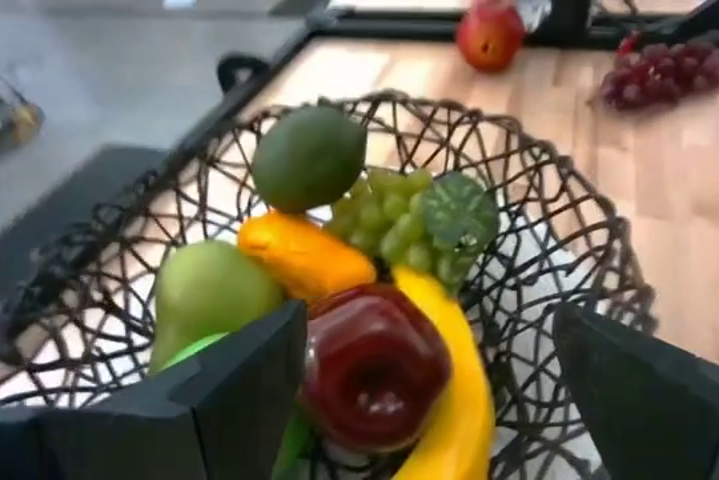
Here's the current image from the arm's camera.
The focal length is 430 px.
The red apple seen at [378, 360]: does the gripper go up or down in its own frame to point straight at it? down
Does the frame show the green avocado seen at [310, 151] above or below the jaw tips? above
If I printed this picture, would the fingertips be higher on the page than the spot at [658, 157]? no
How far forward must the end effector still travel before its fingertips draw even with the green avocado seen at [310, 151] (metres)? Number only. 0.190
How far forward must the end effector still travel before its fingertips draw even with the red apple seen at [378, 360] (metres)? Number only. 0.057
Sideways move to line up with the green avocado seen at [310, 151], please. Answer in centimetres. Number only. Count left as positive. +6.4
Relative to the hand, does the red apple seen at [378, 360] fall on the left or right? left
